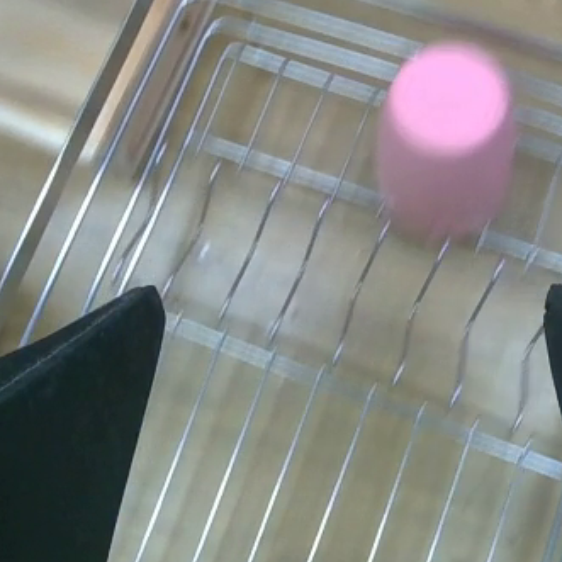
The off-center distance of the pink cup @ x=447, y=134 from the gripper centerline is four centimetres to the right.
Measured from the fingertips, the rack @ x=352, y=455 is twenty-seven centimetres away.
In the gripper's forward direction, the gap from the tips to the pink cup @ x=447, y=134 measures thirteen centimetres.
